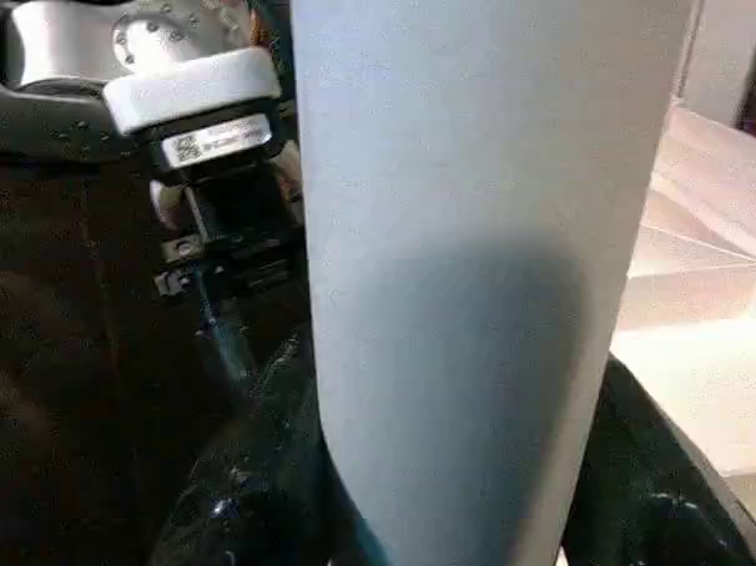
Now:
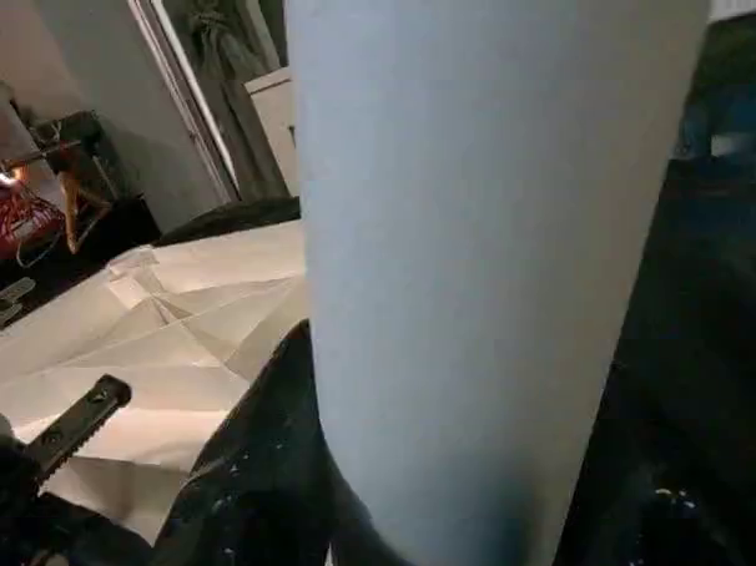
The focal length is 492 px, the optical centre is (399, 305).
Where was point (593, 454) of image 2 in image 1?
on the gripper
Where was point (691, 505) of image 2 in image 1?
on the gripper
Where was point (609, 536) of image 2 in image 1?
on the gripper
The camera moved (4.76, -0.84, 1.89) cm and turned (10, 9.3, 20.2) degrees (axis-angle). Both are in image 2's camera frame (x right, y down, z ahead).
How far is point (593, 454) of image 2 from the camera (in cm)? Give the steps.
Same point in image 1: it moves with the camera, so can't triangulate
Depth by eye ≈ 7.0 cm
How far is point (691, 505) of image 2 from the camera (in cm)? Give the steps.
Same point in image 1: it moves with the camera, so can't triangulate
Depth by eye ≈ 5.6 cm
